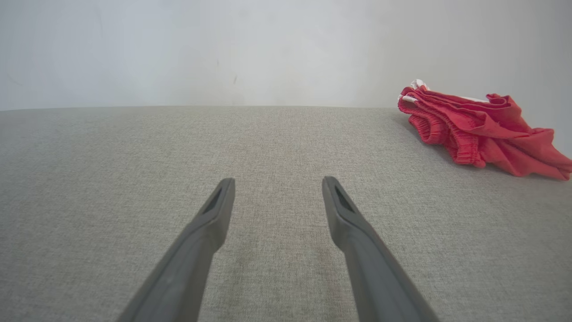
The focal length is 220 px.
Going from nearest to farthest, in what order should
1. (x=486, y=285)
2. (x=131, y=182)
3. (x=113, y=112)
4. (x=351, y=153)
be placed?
(x=486, y=285)
(x=131, y=182)
(x=351, y=153)
(x=113, y=112)

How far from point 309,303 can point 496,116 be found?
0.234 meters

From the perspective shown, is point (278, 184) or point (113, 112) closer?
point (278, 184)

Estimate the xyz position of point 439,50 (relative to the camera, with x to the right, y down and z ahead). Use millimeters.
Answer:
(309, -259, 433)

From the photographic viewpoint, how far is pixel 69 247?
0.147m

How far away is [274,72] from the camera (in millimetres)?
472

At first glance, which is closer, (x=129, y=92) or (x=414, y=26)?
(x=414, y=26)

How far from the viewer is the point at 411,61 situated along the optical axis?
0.449 meters

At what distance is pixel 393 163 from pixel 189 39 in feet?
1.519

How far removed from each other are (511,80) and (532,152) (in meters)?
0.403

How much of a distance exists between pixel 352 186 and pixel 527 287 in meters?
0.134

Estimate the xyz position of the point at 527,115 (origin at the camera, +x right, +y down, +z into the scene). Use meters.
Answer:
(0.578, -0.151, 0.500)

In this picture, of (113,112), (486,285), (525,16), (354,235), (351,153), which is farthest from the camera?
(525,16)

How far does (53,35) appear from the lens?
1.420ft

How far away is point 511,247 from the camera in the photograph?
15.5 centimetres

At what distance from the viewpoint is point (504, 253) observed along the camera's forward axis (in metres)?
0.151

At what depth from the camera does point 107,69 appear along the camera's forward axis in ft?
1.561

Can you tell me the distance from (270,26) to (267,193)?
0.388m

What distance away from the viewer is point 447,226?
16.7 centimetres

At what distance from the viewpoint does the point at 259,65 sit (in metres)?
0.465

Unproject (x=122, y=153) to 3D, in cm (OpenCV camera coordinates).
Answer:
(-17.9, -2.6, 23.0)

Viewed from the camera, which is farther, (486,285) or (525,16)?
(525,16)

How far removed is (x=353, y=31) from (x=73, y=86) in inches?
25.96
